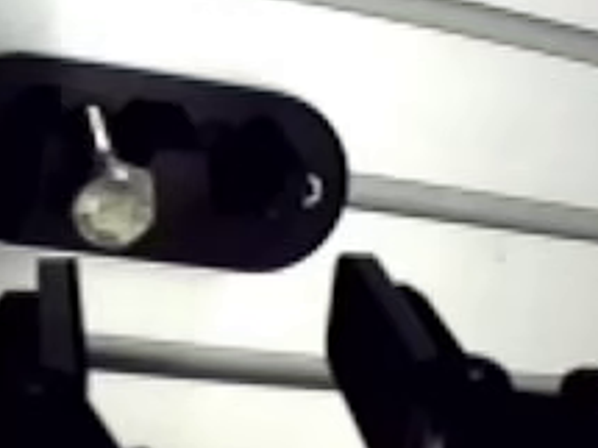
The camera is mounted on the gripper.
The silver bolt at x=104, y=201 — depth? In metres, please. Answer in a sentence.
The silver bolt at x=104, y=201 has a depth from the camera of 0.203 m.
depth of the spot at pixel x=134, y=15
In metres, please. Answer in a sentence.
Looking through the camera, the spot at pixel x=134, y=15 is about 0.252 m away.
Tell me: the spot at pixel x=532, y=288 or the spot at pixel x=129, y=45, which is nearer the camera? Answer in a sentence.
Comparing the spot at pixel x=532, y=288 with the spot at pixel x=129, y=45, the nearer to the camera is the spot at pixel x=129, y=45.
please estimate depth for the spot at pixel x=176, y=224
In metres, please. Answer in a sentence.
In camera coordinates, the spot at pixel x=176, y=224 has a depth of 0.243 m.
